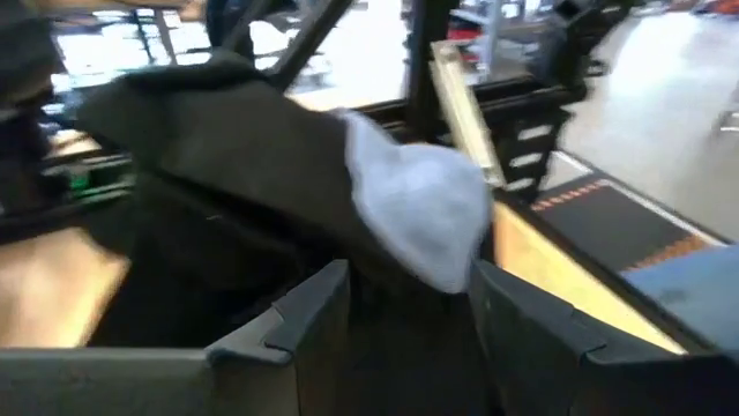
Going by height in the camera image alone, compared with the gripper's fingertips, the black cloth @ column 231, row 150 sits higher.
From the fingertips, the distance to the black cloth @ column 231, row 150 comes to 7.7 cm.
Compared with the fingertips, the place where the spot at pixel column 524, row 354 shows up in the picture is lower.
